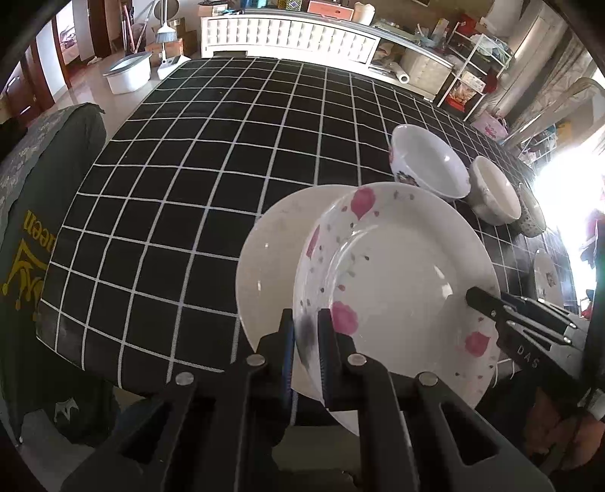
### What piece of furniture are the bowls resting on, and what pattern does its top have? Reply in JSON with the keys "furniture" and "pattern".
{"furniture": "table", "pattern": "black with a white grid"}

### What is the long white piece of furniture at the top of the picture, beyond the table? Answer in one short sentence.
It is a low white cabinet with a slatted or panelled front.

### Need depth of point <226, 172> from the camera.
22.6 cm

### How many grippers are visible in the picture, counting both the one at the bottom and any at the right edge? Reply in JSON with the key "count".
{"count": 2}

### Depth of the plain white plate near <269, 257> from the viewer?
16.6 cm

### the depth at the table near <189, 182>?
21.3 cm

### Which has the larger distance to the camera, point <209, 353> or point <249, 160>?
point <249, 160>

